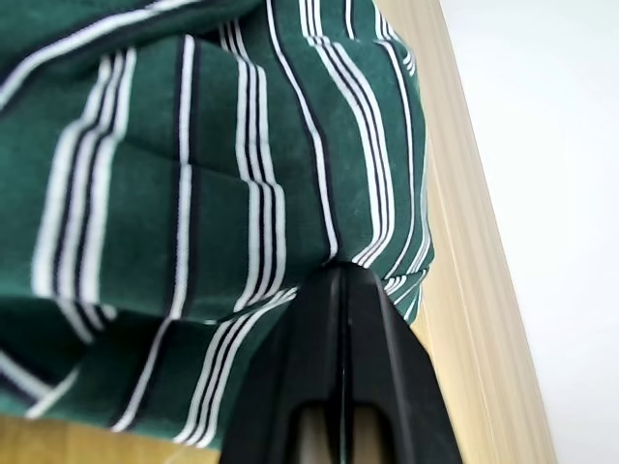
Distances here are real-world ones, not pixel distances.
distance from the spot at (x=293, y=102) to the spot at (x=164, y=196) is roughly 5.1 centimetres
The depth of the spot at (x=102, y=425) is 7.6 centimetres.
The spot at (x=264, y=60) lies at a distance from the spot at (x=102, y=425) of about 11.9 centimetres.
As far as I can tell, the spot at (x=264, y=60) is 10.0 centimetres from the camera.
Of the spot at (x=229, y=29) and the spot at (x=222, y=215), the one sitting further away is the spot at (x=229, y=29).
